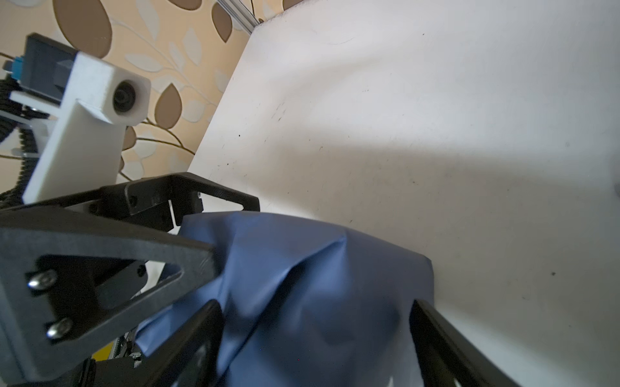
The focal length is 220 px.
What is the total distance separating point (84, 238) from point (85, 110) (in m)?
0.078

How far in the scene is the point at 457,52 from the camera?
21.1 centimetres

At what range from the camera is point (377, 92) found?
0.845 ft

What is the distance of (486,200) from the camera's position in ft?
0.525

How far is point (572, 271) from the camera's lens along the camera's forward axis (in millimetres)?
125

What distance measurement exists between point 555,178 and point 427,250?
3.62 inches

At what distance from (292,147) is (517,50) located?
25.5cm

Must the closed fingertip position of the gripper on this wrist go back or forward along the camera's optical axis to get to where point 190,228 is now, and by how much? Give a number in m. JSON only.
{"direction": "forward", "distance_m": 0.037}

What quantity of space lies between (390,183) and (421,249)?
63 mm

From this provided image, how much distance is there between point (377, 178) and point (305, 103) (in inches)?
7.35

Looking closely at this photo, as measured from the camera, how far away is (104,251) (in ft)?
0.303

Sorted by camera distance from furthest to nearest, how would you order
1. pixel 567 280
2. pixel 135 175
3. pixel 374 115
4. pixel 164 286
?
pixel 135 175 → pixel 374 115 → pixel 567 280 → pixel 164 286

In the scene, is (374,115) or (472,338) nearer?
(472,338)

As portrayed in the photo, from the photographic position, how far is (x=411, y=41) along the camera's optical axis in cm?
25.1

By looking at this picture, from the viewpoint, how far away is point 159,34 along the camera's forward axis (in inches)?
21.00

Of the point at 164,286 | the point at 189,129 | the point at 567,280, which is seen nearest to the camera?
the point at 164,286

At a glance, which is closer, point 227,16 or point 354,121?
point 354,121

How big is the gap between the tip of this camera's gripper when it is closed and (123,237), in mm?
90

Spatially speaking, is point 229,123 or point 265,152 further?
point 229,123

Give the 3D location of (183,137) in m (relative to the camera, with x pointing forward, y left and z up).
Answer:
(0.617, 0.384, 0.136)

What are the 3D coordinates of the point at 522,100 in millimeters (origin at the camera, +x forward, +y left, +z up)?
(166, -157, 64)

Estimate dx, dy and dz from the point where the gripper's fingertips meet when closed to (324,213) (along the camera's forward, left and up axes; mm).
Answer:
(154, -9, 24)

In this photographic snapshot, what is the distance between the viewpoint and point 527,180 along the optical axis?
14.9cm

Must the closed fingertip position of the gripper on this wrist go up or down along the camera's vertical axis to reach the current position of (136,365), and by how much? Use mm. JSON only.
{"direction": "down", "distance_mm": 211}

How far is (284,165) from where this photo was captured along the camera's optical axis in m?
0.323

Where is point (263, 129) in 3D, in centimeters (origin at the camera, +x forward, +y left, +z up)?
(39.8, 10.0, 10.2)

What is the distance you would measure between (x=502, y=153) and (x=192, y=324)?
0.703ft
